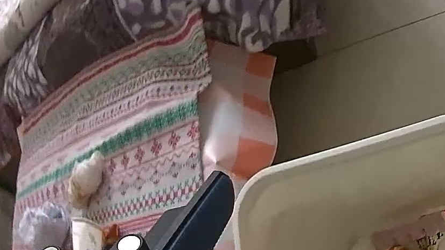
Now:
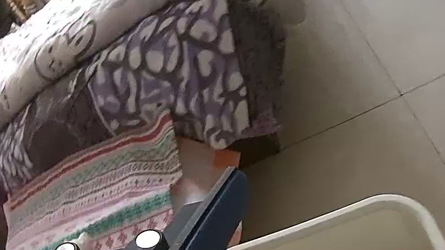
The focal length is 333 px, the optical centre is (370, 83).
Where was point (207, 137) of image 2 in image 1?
[242, 39]
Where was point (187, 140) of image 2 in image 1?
[219, 43]
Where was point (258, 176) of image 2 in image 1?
[292, 84]
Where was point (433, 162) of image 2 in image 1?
out of view
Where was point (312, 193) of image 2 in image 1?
[350, 106]
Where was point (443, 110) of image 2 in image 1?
out of view
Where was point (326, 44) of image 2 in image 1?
out of view
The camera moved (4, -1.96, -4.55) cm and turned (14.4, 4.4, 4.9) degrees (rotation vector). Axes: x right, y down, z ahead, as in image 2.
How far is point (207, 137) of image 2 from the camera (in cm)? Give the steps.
In image 1: (242, 39)
Lens distortion: too large to triangulate
Depth ≈ 43.9 cm
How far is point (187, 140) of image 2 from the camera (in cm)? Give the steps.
In image 1: (219, 43)
Lens distortion: too large to triangulate
Depth ≈ 45.7 cm
